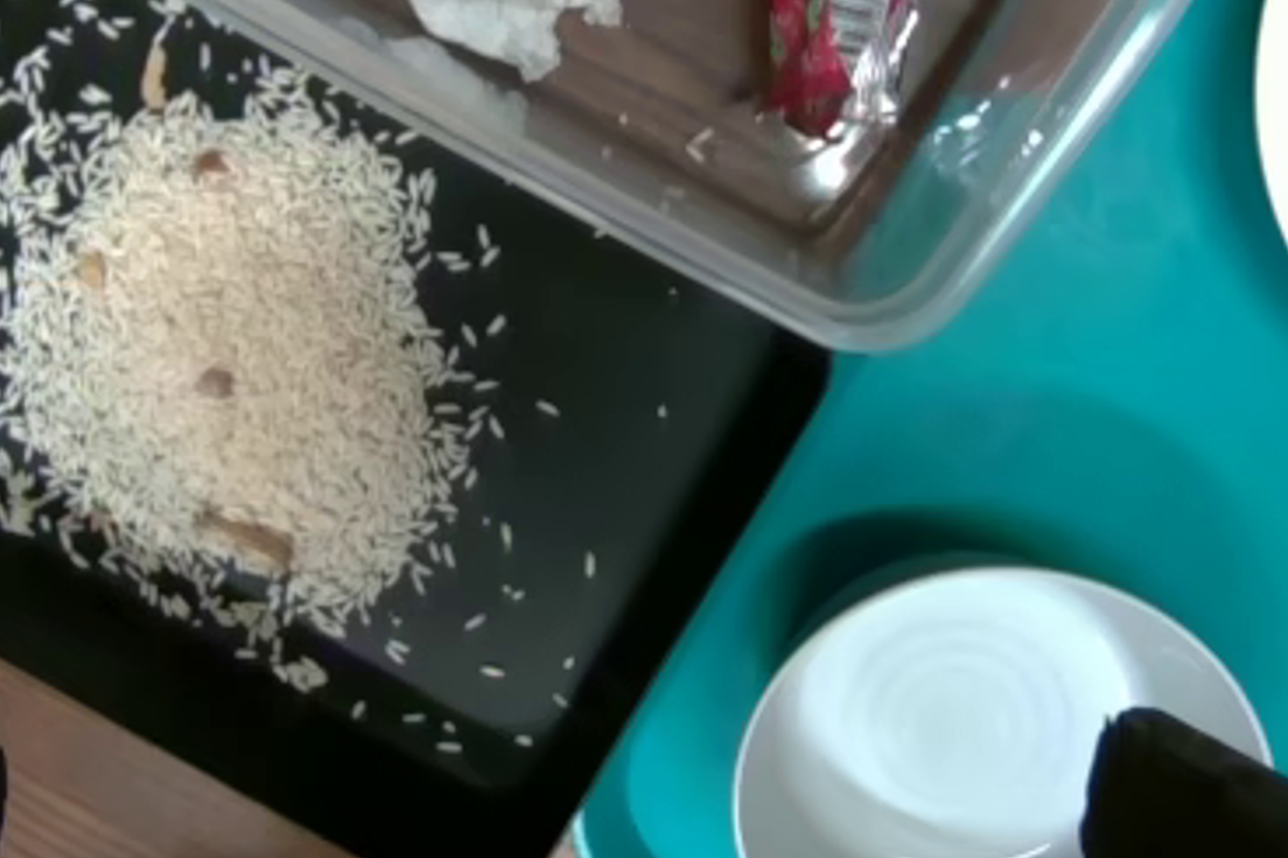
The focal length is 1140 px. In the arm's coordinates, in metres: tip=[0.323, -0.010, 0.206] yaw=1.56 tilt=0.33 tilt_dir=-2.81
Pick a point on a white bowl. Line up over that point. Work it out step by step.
White bowl: pixel (939, 705)
Where the gripper would land: (644, 355)
Error right in the image: about 0.081 m
Error up in the image: about -0.092 m
Image right, in the arm's axes = (cos(yaw), sin(yaw)) = (cos(1.56), sin(1.56)) = (0.011, 1.000)
Image up, in the arm's axes = (-sin(yaw), cos(yaw)) = (-1.000, 0.011)
Move = error right * image right + error up * image up = 0.081 * (0.011, 1.000) + (-0.092) * (-1.000, 0.011) = (0.093, 0.080) m
Goal = tip + move = (0.323, -0.010) + (0.093, 0.080) = (0.416, 0.070) m
Distance to move = sqrt(0.093^2 + 0.080^2) = 0.123 m
Lined up to begin with (within 0.02 m)? 0.123 >= 0.02, so no
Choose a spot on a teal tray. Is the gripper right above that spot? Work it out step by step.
Teal tray: pixel (1142, 432)
Where the gripper would land: (644, 355)
Error right in the image: about 0.128 m
Error up in the image: about -0.016 m
Image right, in the arm's axes = (cos(yaw), sin(yaw)) = (cos(1.56), sin(1.56)) = (0.011, 1.000)
Image up, in the arm's axes = (-sin(yaw), cos(yaw)) = (-1.000, 0.011)
Move = error right * image right + error up * image up = 0.128 * (0.011, 1.000) + (-0.016) * (-1.000, 0.011) = (0.017, 0.128) m
Goal = tip + move = (0.323, -0.010) + (0.017, 0.128) = (0.340, 0.118) m
Distance to move = sqrt(0.017^2 + 0.128^2) = 0.129 m
Lined up (within 0.02 m)? 0.129 >= 0.02, so no
